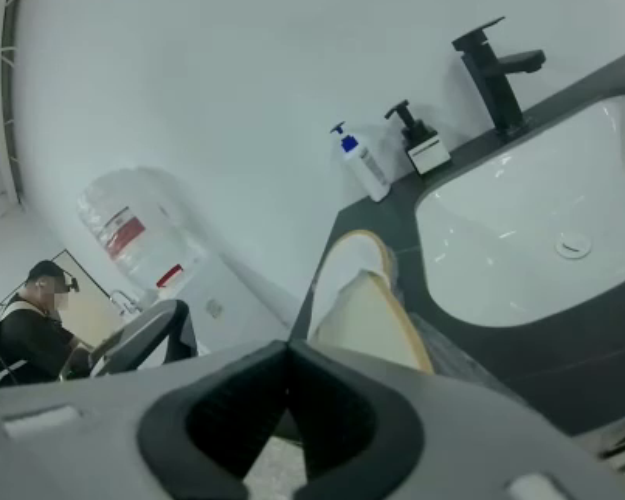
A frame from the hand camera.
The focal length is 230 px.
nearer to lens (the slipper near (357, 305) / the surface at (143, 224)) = slipper near (357, 305)
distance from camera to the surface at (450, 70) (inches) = 13.1
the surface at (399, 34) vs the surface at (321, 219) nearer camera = surface at (399, 34)
